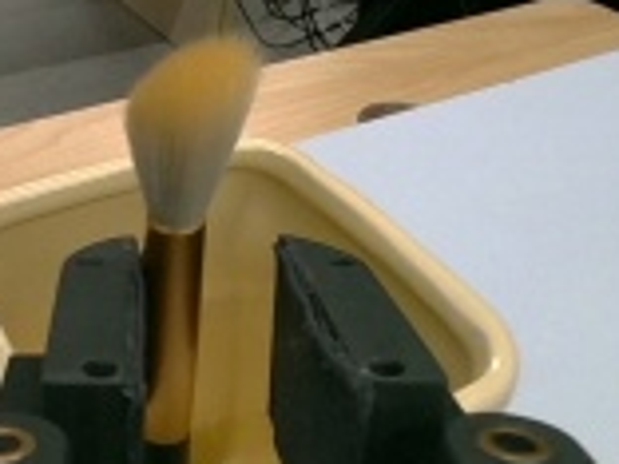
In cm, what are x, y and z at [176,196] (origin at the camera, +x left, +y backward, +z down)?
(1.5, -9.6, -0.4)

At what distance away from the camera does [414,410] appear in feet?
0.256

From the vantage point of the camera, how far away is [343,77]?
1.645 ft

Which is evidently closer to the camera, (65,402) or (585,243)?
(65,402)

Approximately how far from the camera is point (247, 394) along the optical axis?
21.6 centimetres

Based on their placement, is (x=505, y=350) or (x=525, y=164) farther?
(x=525, y=164)

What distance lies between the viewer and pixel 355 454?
7.8 centimetres

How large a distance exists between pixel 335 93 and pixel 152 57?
129.1 cm

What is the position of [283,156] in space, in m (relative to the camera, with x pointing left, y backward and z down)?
(0.006, -0.181, -0.015)

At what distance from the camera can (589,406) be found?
0.988 ft

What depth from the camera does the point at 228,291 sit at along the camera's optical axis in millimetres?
201

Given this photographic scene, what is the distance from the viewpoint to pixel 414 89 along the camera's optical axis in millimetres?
502

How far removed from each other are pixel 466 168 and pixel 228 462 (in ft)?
0.720

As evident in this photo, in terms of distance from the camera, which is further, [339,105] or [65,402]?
[339,105]

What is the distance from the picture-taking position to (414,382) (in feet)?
0.255

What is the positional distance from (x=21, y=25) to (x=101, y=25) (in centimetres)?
16.7

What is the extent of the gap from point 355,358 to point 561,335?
0.260m

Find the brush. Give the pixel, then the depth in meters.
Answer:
(184, 212), 0.097 meters
